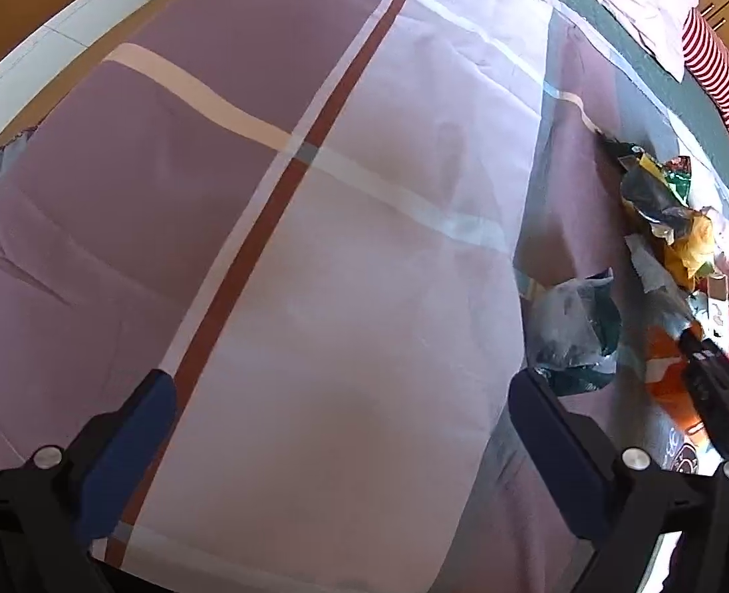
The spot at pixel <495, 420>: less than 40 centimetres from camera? Yes.
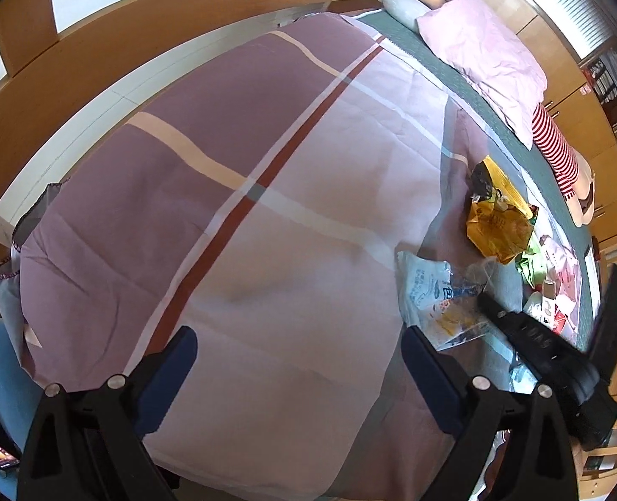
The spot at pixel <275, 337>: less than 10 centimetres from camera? No.
